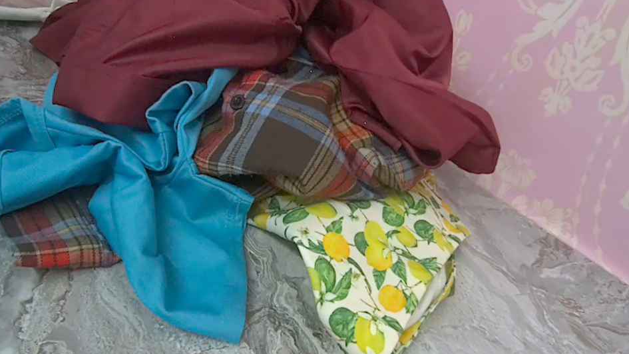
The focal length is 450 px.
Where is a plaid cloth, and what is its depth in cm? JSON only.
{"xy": [54, 235], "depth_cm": 31.0}
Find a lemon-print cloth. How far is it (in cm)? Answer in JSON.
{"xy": [378, 249], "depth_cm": 34.9}
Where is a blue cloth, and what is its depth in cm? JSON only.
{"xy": [170, 215], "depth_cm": 34.1}
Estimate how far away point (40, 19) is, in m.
0.546
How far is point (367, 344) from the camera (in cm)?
29.4
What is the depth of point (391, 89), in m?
0.314
